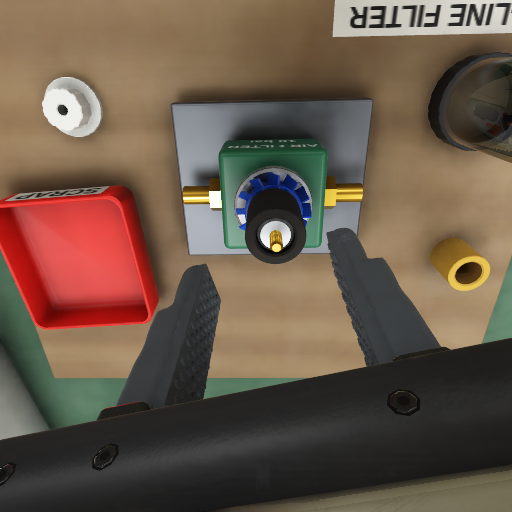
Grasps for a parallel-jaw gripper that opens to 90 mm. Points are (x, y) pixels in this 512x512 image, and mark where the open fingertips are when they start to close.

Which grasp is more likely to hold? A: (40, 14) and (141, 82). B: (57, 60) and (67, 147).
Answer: B

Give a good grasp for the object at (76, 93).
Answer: [[37, 110], [107, 105]]

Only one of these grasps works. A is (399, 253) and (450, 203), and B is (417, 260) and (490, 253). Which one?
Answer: B

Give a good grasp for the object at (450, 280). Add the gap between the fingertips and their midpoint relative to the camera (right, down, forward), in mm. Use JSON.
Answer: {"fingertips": [[426, 279], [481, 235]], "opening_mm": 52, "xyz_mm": [158, 2, 288]}

